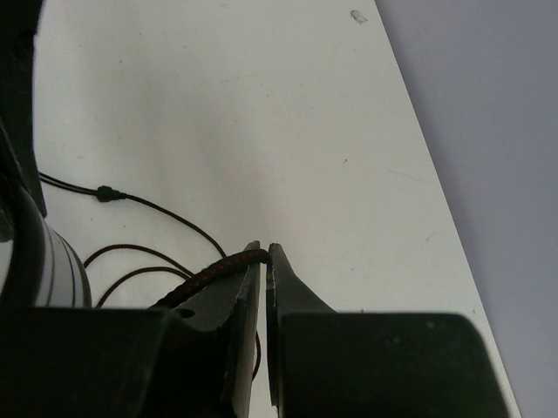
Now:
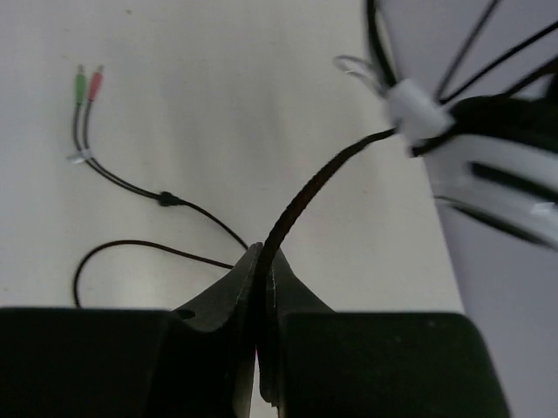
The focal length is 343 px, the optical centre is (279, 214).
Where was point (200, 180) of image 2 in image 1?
[145, 168]
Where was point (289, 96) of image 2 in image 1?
[245, 61]
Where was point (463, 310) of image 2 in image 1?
[474, 280]
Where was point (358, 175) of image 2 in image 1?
[336, 141]
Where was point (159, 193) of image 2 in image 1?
[96, 189]
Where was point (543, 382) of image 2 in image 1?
out of view
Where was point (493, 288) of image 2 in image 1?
[506, 253]
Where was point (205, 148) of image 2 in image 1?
[148, 132]
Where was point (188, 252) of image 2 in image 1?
[136, 248]
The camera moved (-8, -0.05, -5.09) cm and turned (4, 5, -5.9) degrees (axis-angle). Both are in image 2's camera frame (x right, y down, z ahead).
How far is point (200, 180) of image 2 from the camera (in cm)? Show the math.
Same point in image 1: (145, 168)
Lens distortion: small
With the camera's turn undone = (145, 168) rotated by (-4, -5, 5.9) degrees = (115, 175)
Shift in x = 115 - 200 = -85 px
Pixels from centre = 115 - 279 = -164 px
Depth = (focal length × move right - pixels from centre × move ahead) / shift = (343 × (-8) - (-164) × (-5.09)) / (-85) = (-2744 - 834.76) / (-85) = -3578.76 / (-85) = 42.1 cm
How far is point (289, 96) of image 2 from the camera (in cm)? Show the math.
Same point in image 1: (245, 61)
Lens distortion: small
With the camera's turn undone = (245, 61) rotated by (-4, -5, 5.9) degrees = (230, 83)
Shift in x = 230 - 289 = -59 px
Pixels from centre = 230 - 279 = -49 px
Depth = (focal length × move right - pixels from centre × move ahead) / shift = (343 × (-8) - (-49) × (-5.09)) / (-59) = (-2744 - 249.41) / (-59) = -2993.41 / (-59) = 50.7 cm
